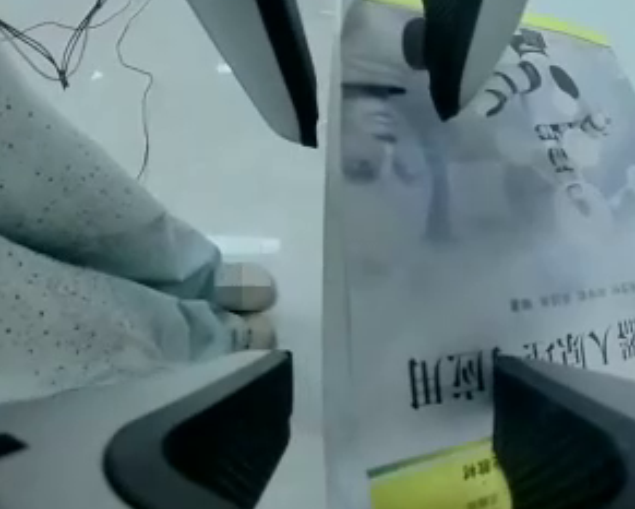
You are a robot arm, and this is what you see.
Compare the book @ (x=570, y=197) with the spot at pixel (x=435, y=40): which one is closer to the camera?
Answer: spot at pixel (x=435, y=40)
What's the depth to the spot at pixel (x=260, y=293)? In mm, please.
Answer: 875
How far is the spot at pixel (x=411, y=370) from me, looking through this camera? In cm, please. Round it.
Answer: 10
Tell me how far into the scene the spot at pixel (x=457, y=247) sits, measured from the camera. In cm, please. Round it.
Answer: 11
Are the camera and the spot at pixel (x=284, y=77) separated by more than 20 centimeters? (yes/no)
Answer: no
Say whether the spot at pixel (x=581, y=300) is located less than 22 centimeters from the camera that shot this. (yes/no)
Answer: yes
